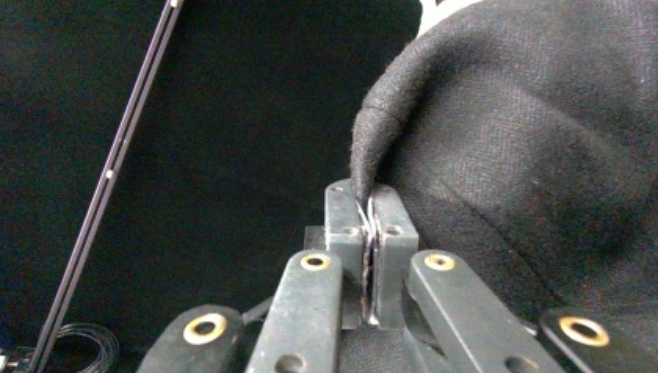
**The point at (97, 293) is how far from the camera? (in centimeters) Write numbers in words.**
one hundred eight centimetres

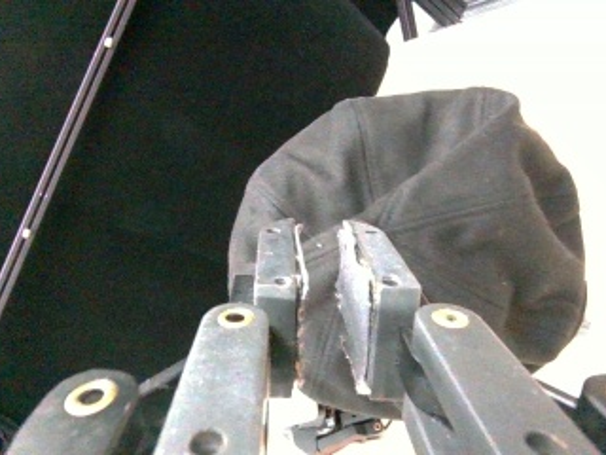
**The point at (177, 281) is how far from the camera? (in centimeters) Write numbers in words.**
one hundred nineteen centimetres

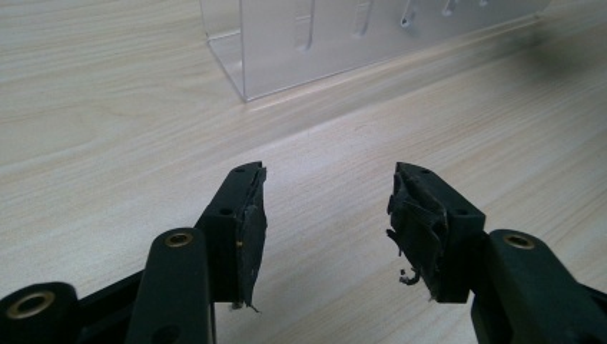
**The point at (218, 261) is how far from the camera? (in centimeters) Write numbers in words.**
eight centimetres

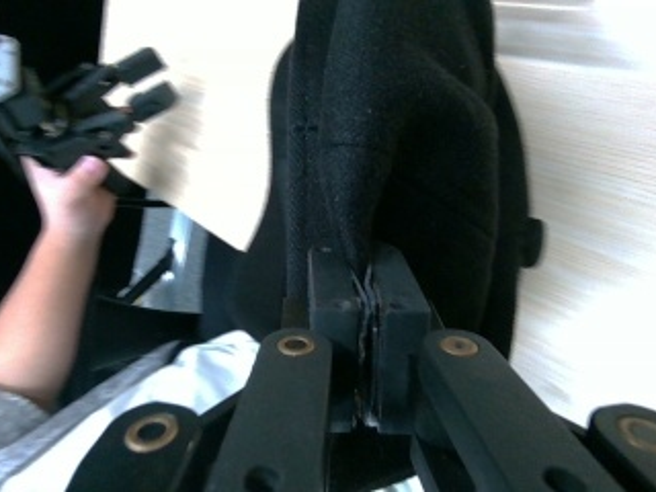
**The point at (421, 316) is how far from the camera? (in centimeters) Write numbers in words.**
eight centimetres

